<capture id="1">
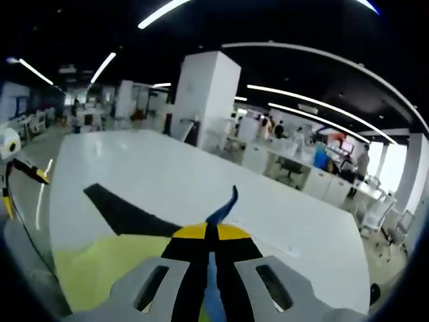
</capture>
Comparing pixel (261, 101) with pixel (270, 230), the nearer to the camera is pixel (270, 230).
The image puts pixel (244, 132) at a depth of 2.48 m.
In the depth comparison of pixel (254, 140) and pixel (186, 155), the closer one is pixel (186, 155).
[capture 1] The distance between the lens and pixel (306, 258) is 0.31 m.
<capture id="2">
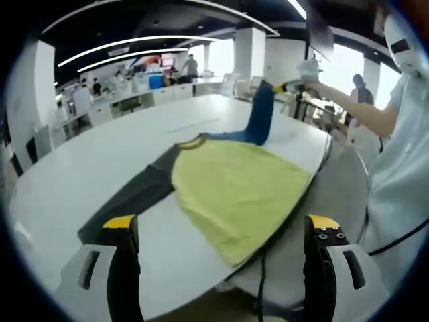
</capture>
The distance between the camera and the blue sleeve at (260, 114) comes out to 0.50 m.
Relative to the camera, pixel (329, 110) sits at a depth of 0.68 m.
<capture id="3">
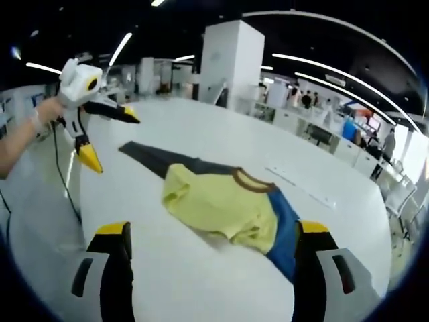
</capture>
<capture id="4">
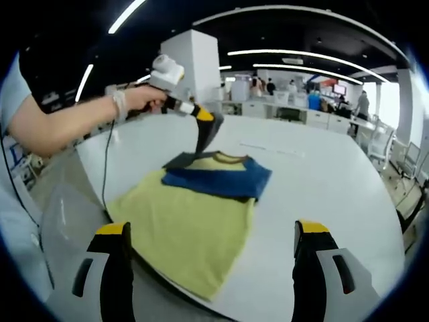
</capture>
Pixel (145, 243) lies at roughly 0.23 m from the camera.
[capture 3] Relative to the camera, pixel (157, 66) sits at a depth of 5.44 m.
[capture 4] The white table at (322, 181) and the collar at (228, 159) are 0.34 m apart.
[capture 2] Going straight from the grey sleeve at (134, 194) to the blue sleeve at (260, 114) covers 0.50 m.
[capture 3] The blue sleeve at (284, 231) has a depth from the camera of 0.26 m.
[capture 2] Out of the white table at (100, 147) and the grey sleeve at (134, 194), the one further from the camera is the white table.
